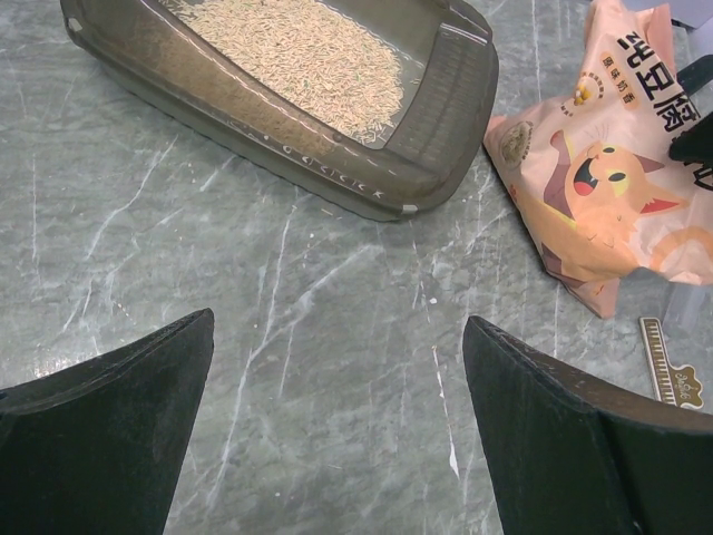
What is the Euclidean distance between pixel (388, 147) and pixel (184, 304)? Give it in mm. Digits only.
207
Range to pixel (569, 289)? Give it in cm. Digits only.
45.7
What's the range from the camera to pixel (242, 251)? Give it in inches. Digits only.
14.5
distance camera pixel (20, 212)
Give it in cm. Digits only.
32.5
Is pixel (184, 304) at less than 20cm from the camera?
no
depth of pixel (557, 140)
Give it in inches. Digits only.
15.8
